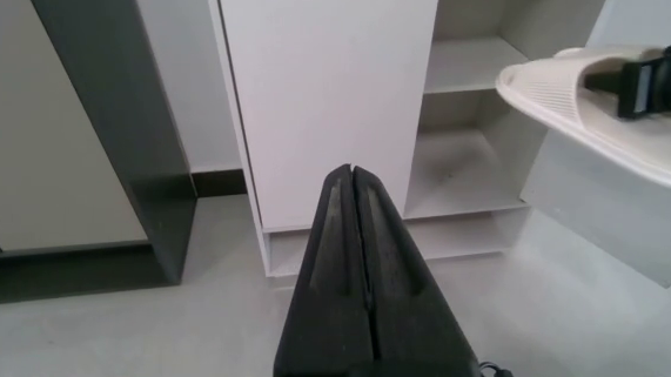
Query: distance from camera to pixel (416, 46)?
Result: Around 510 millimetres.
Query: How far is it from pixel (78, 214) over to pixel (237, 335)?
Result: Approximately 343 millimetres.
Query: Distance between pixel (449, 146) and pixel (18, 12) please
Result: Roughly 758 millimetres.
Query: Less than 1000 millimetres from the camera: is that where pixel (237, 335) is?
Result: Yes
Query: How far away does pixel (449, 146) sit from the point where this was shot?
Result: 865 millimetres, roughly.
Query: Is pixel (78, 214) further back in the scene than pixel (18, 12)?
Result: Yes
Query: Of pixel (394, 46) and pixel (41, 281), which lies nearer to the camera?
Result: pixel (394, 46)
